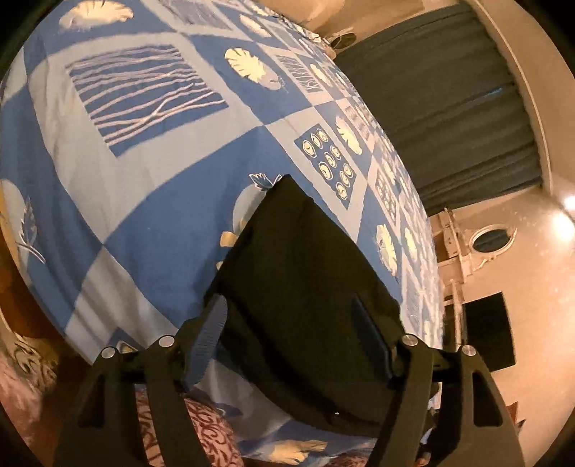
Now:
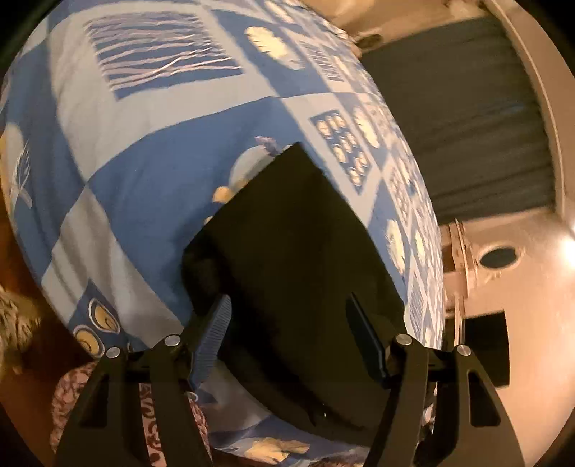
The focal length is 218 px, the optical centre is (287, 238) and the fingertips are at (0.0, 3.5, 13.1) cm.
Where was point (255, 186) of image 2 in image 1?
[256, 226]
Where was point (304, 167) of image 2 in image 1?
[296, 197]
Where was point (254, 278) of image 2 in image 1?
[265, 311]
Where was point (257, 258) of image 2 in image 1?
[265, 294]
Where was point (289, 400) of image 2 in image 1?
[304, 405]
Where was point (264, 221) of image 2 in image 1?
[267, 260]
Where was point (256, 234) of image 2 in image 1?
[262, 273]
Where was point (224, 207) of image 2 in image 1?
[231, 251]
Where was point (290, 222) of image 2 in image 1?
[288, 257]
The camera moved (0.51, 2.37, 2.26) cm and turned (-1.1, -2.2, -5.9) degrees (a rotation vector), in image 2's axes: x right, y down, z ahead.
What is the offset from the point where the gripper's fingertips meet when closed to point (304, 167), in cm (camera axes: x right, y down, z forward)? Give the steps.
Same point in image 1: (296, 197)
Lens distortion: too large to triangulate
Depth by eye ≈ 20.1 cm
Right of the camera ≈ 1.7 cm
Down from the camera ≈ -6.8 cm
From the fingertips = (right, down, depth) - fingertips = (1.7, -6.8, 20.1) - (0.0, 3.5, 13.1) = (1.7, -10.3, 7.0) cm
Is that point where the fingertips would close? no
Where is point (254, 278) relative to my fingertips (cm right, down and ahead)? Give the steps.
Same point in image 1: (265, 311)
Lens distortion: too large to triangulate
Depth by eye ≈ 13.6 cm
Right of the camera = (x - centre x) × depth / focal length = (254 - 287) × 13.6 / 218 = -2.1 cm
Down from the camera = (y - centre y) × depth / focal length = (278 - 238) × 13.6 / 218 = 2.5 cm
From the fingertips = (right, down, depth) - fingertips = (-2.1, 2.5, 13.6) - (0.0, 3.5, 13.1) = (-2.1, -1.0, 0.5) cm
Is that point where the fingertips would close? maybe
